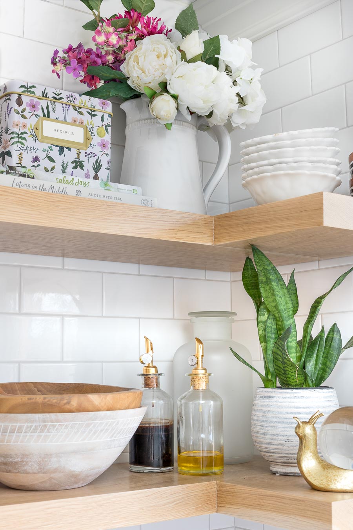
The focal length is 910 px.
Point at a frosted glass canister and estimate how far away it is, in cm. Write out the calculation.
Position in the image: (222, 379)
Edge pixels: (201, 311), (245, 461)
Size in the image = √((245 - 201)² + (461 - 311)²) = 156 px
True size ≈ 28.2 cm
Depth = focal length × true size / size in the image = 910 × 28.2 / 156 = 164.5 cm
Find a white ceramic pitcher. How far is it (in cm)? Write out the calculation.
Position in the image: (169, 159)
Edge pixels: (121, 107), (209, 197)
Size in the image = √((209 - 121)² + (197 - 107)²) = 126 px
True size ≈ 22.3 cm
Depth = focal length × true size / size in the image = 910 × 22.3 / 126 = 161.1 cm
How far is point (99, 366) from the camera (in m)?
1.628
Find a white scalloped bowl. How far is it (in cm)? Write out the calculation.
Position in the image: (291, 136)
Edge pixels: (240, 144), (337, 129)
Size in the image = √((337 - 240)² + (144 - 129)²) = 98 px
True size ≈ 15.7 cm
Depth = focal length × true size / size in the image = 910 × 15.7 / 98 = 145.8 cm
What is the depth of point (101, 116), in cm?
154.3
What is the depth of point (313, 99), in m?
1.694
